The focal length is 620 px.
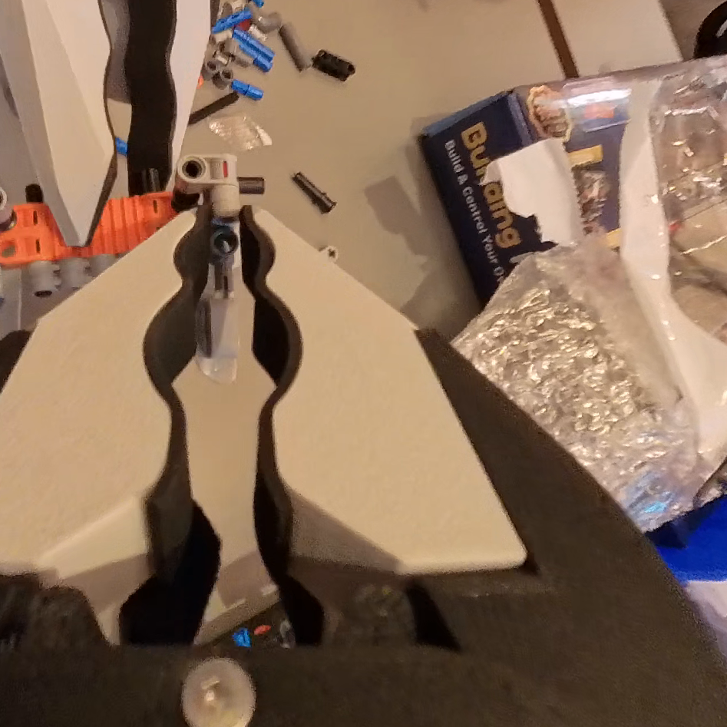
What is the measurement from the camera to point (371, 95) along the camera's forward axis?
327mm

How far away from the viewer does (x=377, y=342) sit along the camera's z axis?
0.315 ft

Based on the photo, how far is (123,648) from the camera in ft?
0.175

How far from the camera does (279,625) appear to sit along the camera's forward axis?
0.802ft

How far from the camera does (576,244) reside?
0.289 metres

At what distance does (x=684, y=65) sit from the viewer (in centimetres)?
42.3

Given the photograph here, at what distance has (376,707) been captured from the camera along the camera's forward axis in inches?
2.17

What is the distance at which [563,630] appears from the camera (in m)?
0.068

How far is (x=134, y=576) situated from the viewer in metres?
0.072
